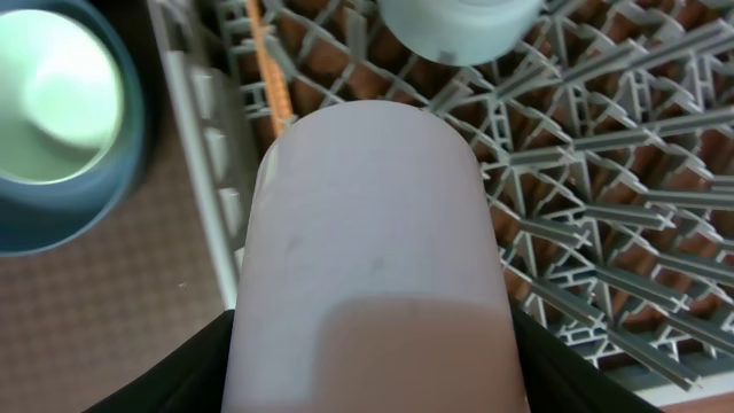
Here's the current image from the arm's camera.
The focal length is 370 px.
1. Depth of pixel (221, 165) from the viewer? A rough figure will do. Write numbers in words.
twenty-five centimetres
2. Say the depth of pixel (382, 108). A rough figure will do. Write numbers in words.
nine centimetres
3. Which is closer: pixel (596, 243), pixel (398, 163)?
pixel (398, 163)
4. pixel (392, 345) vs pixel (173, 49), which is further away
pixel (173, 49)
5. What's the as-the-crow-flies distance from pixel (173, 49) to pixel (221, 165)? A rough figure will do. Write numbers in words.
seven centimetres
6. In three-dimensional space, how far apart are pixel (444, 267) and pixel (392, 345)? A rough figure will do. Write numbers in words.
two centimetres
